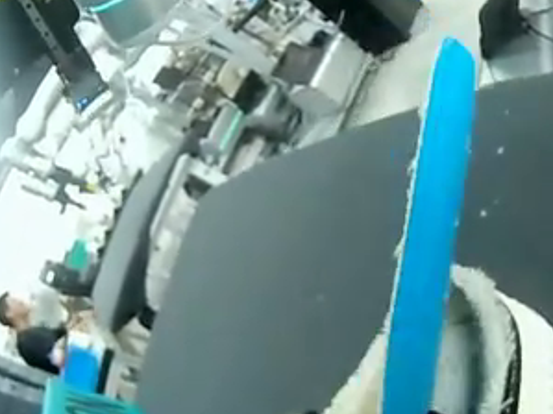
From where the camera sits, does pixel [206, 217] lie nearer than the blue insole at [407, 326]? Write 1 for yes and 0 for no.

0

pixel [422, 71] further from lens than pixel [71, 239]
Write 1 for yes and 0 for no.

0

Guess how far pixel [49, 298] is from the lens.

That's 4.192 metres.

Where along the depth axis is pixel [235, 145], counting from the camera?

Roughly 3.153 metres.

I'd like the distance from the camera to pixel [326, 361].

About 0.241 metres from the camera.

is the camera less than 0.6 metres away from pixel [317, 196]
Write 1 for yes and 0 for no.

1

